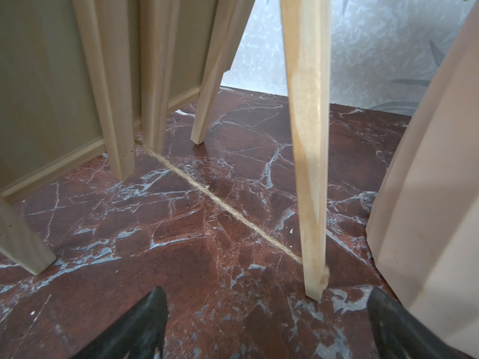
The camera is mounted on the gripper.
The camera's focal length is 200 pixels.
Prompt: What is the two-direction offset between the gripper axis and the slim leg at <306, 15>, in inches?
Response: 0.4 inches right / 4.0 inches up.

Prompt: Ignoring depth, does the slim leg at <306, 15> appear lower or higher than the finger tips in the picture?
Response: Higher.

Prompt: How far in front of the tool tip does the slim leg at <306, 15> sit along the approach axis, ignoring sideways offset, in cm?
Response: 1.0 centimetres.

